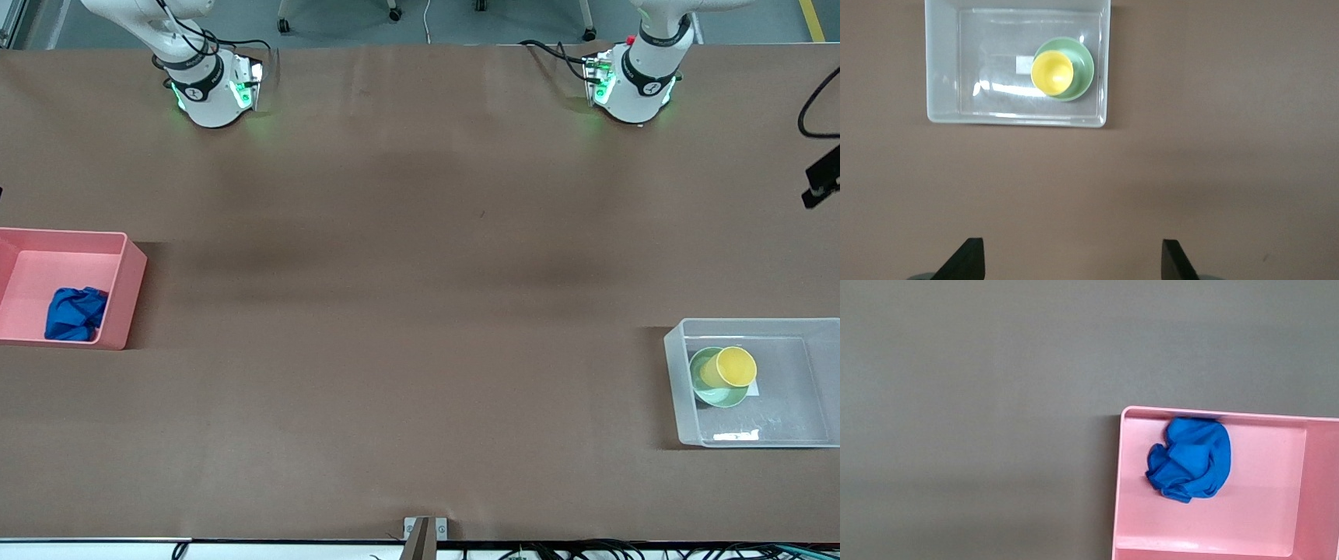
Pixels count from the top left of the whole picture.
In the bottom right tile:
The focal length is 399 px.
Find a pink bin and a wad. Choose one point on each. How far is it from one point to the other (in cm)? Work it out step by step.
Pink bin: at (1223, 525), depth ≈ 65.9 cm
Wad: at (1191, 459), depth ≈ 60.6 cm
Offset in the image plane ≈ 12.7 cm
Depth offset = 65.9 - 60.6 = 5.3 cm
Total distance = sqrt(offset in the image plane^2 + depth offset^2) = sqrt(12.7^2 + 5.3^2) = 13.8 cm
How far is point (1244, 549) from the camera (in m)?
0.664
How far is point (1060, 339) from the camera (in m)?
0.625
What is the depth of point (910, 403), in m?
0.638
